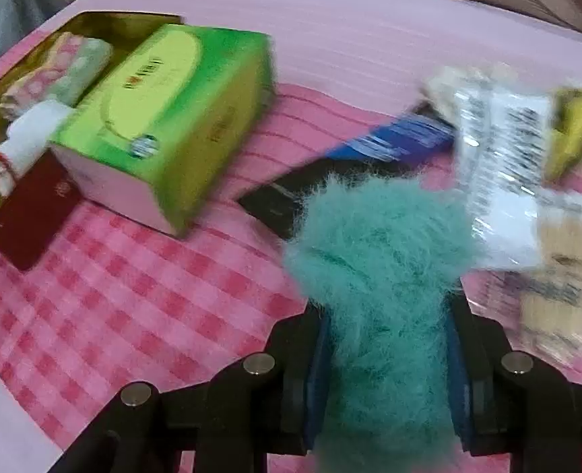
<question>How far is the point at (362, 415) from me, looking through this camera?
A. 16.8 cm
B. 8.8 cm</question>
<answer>B</answer>
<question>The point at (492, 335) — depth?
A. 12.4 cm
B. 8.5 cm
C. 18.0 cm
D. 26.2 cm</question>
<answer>B</answer>
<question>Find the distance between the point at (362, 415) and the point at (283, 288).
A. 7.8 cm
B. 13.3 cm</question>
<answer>B</answer>
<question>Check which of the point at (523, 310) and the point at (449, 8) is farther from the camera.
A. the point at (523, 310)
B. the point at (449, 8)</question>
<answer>B</answer>
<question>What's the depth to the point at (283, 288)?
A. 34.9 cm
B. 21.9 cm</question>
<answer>B</answer>
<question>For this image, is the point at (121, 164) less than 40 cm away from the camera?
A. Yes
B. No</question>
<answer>A</answer>
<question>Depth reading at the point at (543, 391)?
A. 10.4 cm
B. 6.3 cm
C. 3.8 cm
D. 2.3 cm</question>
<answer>B</answer>
